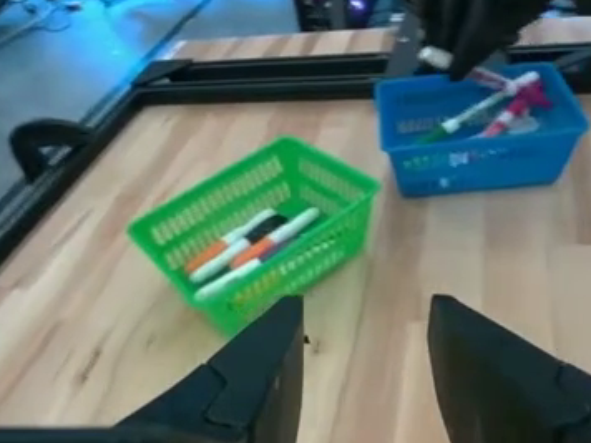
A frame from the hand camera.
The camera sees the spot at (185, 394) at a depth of 6.6 centimetres.
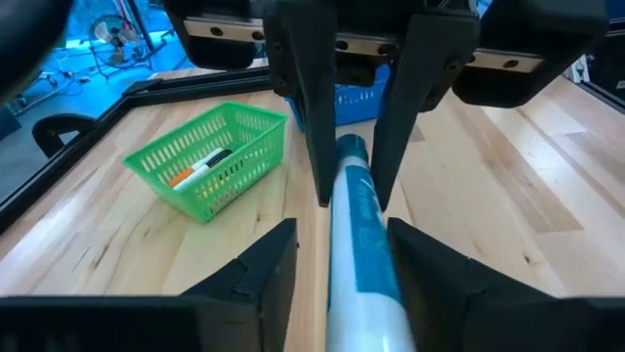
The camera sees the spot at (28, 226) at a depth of 35.6 centimetres.
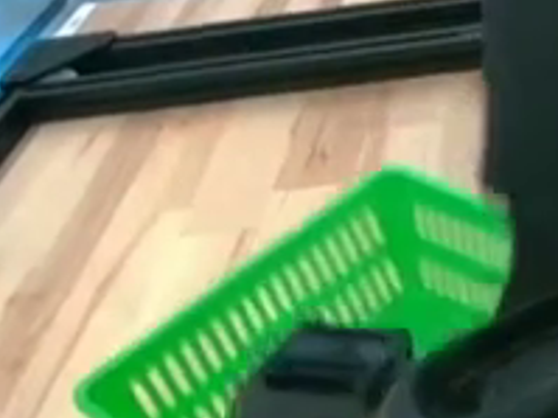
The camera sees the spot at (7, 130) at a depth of 62.4 centimetres.
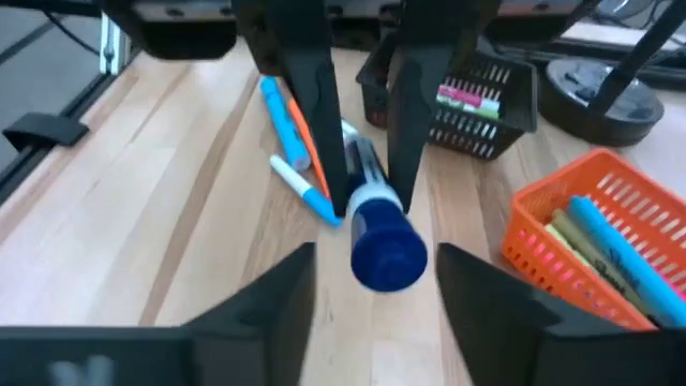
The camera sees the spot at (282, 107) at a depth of 32.6 centimetres.
